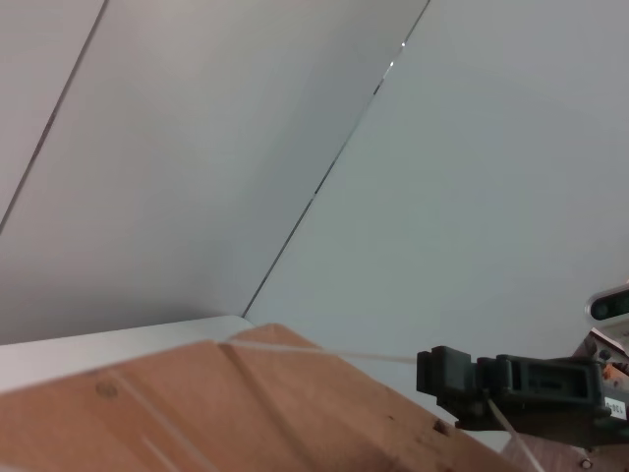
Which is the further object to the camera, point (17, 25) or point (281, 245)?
point (281, 245)

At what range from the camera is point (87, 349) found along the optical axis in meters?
0.647

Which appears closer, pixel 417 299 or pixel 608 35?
pixel 608 35

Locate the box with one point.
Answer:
(245, 412)

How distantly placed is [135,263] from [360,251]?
0.293 meters

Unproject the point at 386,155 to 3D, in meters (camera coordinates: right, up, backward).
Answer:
(0.105, 0.110, -0.796)

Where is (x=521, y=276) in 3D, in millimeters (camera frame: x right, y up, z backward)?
(251, -45, -709)

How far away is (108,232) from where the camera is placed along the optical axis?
0.677m

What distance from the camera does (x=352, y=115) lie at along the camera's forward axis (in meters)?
0.805

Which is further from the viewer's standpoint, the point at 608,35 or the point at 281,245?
the point at 281,245

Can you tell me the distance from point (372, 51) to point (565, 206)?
0.990 ft

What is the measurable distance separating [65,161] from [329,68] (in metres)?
0.331

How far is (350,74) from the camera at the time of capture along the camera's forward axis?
30.14 inches

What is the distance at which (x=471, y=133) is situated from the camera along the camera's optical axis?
0.742m

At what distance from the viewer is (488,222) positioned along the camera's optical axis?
2.391ft

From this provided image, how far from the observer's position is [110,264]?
27.70 inches

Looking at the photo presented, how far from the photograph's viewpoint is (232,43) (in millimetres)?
640

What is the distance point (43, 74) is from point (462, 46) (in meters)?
0.484
